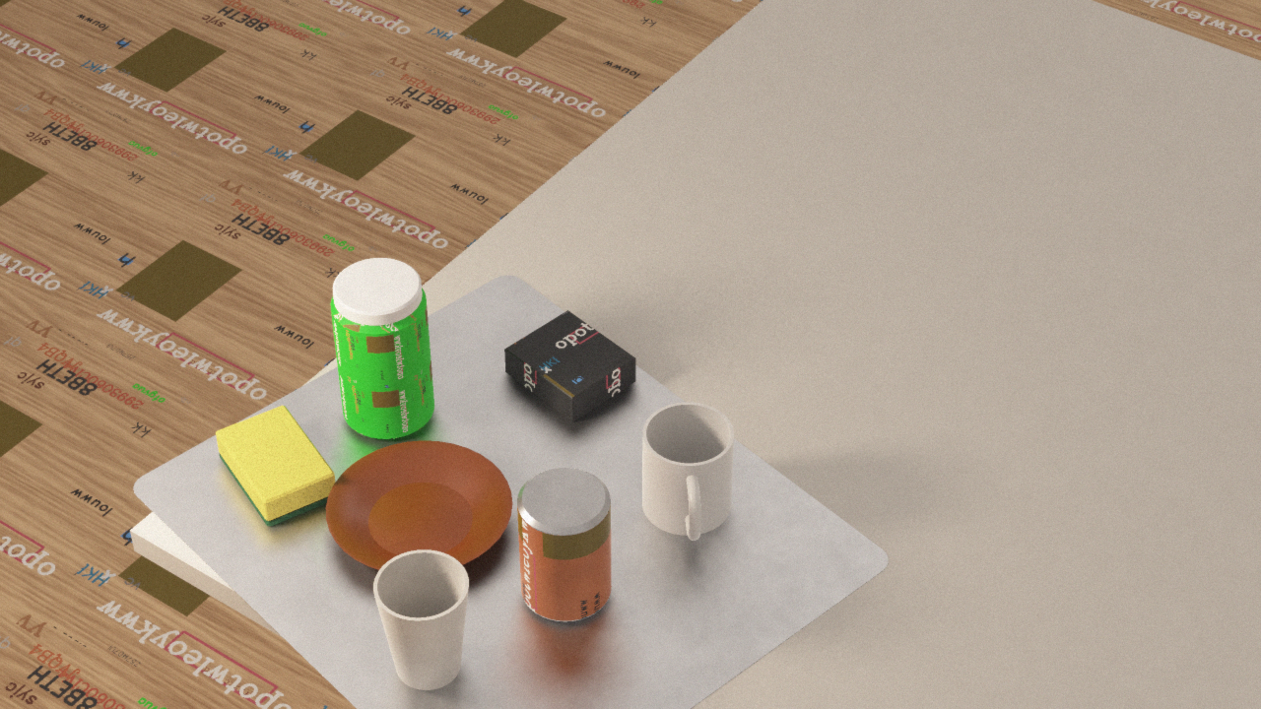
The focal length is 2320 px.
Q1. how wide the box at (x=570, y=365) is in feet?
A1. Roughly 0.3 feet

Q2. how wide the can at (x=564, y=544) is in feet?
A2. Roughly 0.2 feet

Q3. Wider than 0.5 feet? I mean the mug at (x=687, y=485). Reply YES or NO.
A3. NO

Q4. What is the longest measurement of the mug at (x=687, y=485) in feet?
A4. Roughly 0.4 feet

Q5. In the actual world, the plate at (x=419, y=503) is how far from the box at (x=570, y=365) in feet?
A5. Roughly 0.6 feet

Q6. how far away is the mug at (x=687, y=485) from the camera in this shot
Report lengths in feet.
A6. Roughly 6.2 feet

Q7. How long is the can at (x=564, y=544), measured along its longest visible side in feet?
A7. Roughly 0.4 feet

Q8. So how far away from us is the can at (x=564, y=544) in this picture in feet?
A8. Roughly 5.9 feet

